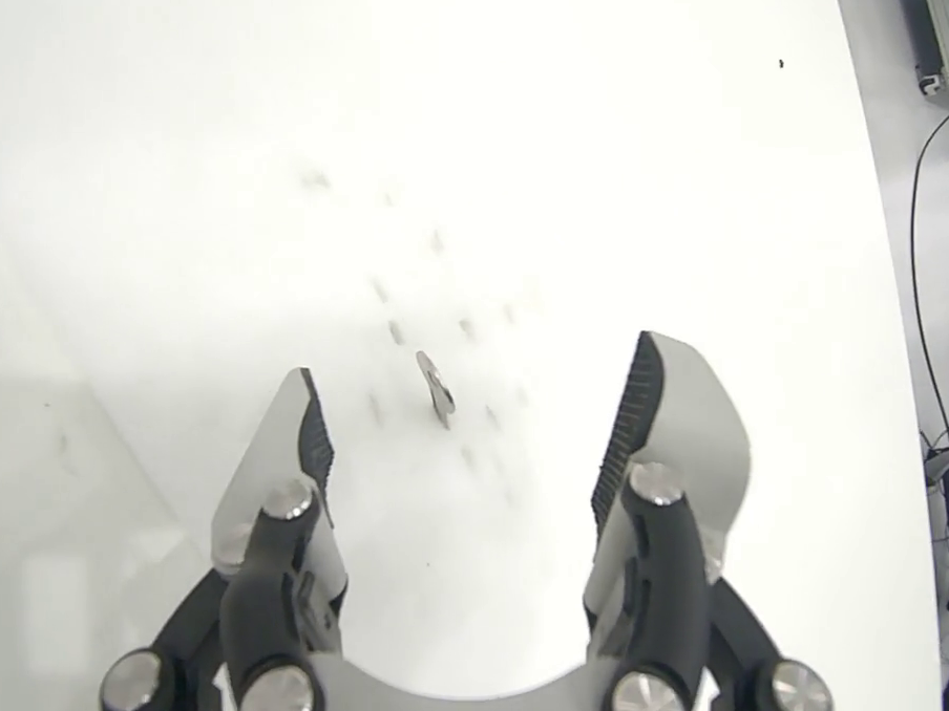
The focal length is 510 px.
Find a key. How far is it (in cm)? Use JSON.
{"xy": [437, 386], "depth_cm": 15.6}
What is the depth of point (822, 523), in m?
0.247
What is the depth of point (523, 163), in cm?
17.6
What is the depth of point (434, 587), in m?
0.151
